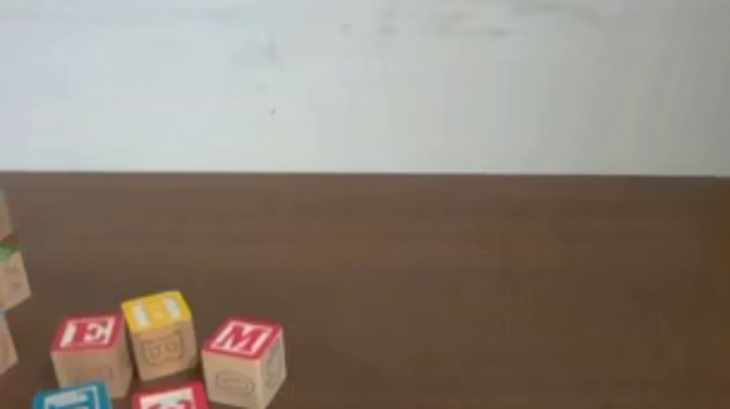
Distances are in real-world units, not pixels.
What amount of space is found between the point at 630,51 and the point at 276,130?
278 millimetres

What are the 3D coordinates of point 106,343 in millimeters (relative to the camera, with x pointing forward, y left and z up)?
(375, 124, -67)

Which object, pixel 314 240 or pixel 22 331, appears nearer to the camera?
pixel 22 331

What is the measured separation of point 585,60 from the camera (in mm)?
588

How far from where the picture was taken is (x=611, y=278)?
0.48 m

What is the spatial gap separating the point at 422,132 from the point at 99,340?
0.32 m

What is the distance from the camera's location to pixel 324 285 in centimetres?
47.7

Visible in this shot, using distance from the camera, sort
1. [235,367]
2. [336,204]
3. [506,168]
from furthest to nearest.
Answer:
[506,168]
[336,204]
[235,367]

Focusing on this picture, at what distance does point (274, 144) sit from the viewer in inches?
24.85

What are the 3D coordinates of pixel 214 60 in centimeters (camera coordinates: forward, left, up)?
(60.4, 11.3, 10.8)

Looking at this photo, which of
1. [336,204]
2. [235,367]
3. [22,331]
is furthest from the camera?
[336,204]

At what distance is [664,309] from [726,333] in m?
0.04

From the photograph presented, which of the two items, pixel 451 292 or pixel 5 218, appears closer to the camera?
pixel 451 292

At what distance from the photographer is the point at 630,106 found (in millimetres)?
601

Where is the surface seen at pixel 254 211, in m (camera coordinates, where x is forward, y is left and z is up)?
(0.575, 0.080, -0.006)

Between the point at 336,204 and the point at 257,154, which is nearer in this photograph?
the point at 336,204

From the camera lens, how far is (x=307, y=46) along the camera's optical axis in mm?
595

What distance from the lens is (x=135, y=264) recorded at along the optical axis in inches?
19.93

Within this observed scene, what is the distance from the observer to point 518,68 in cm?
59.3

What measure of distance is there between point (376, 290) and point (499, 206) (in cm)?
14.9

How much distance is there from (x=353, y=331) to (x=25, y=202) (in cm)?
30.4

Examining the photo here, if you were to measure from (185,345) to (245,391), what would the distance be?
0.05 meters

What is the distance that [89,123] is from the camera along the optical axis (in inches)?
24.84
